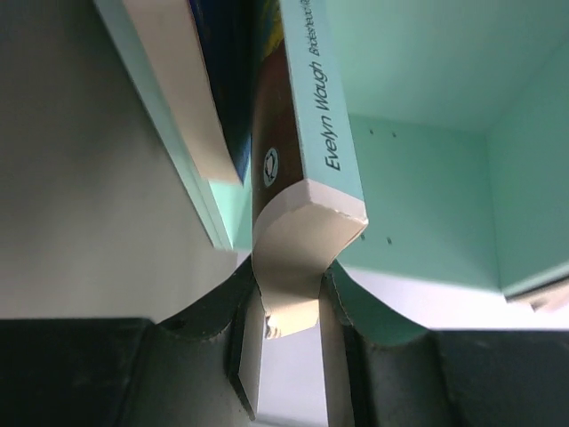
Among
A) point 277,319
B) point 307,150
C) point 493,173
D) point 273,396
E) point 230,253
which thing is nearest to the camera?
point 307,150

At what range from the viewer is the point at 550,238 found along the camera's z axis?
334mm

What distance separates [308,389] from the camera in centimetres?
82.2

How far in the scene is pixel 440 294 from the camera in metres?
0.701

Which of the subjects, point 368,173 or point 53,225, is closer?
point 53,225

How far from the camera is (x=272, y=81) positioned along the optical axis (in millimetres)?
114

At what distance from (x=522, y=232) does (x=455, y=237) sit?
0.070m

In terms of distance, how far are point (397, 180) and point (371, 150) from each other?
0.179 ft

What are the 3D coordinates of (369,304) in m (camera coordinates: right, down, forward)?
(0.020, 0.023, 0.086)

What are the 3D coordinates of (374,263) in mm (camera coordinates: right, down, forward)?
(99, 58, 403)

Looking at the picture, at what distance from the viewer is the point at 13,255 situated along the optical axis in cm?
12.6

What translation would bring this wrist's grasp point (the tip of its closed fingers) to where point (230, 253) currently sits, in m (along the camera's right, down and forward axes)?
(-0.088, 0.039, 0.373)

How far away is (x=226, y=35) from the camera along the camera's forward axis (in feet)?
0.541

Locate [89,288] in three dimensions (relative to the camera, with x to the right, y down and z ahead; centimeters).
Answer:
(-10.2, 3.8, 17.6)

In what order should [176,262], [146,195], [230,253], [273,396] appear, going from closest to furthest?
[146,195]
[176,262]
[230,253]
[273,396]

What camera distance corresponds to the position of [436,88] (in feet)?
1.423

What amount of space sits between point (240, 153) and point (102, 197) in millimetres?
84

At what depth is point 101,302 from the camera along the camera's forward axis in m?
0.189

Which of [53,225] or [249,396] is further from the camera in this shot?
[53,225]

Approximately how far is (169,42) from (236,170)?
9.1 centimetres

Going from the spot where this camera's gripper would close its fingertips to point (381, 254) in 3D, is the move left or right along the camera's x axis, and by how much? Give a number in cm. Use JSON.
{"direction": "right", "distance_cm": 10.8}

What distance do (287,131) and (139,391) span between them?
76 millimetres

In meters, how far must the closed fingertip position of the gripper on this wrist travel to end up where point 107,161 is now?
0.106

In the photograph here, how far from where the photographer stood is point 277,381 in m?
0.821

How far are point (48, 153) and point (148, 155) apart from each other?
8.3 centimetres

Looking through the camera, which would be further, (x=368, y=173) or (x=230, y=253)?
(x=230, y=253)

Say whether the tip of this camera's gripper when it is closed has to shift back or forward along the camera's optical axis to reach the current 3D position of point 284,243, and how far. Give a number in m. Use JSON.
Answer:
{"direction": "back", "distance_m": 0.053}
